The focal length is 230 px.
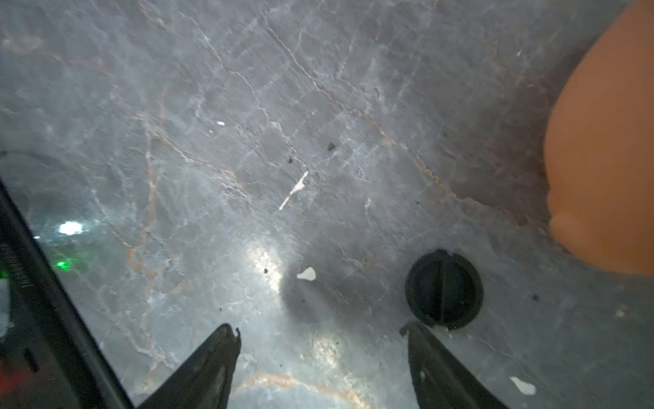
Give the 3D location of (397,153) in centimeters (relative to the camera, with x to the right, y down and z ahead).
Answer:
(4.2, -2.5, 12.3)

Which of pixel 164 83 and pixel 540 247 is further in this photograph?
pixel 164 83

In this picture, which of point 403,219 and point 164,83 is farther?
point 164,83

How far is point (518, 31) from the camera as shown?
0.115 meters

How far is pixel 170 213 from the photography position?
14.2 centimetres

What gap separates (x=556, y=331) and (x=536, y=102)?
104mm

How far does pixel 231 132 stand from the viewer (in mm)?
137

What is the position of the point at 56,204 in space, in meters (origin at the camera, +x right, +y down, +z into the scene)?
(-0.178, 0.000, 0.155)

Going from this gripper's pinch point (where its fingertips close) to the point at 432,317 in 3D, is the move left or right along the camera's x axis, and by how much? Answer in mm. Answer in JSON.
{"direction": "right", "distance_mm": 56}

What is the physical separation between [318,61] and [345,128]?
39 mm

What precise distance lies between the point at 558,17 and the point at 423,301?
147mm

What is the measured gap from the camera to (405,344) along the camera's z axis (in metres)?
0.120

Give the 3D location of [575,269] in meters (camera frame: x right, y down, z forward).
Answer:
(0.122, 0.029, 0.109)

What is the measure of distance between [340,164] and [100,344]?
186 millimetres

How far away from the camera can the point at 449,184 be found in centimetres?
11.8

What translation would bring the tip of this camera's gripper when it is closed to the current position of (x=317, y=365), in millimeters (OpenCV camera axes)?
(-2, 32, 31)

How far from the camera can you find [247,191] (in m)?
0.135

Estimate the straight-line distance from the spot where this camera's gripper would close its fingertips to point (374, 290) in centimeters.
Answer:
4.0

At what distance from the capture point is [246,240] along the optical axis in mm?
134

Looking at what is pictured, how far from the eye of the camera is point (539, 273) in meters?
0.111

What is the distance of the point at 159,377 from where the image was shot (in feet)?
0.459

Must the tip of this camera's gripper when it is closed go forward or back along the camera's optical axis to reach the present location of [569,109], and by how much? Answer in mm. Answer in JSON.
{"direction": "back", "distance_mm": 18}

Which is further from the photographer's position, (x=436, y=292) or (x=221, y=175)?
(x=221, y=175)

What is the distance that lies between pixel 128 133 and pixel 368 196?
0.513 ft

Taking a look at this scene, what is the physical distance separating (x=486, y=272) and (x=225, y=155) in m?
0.154
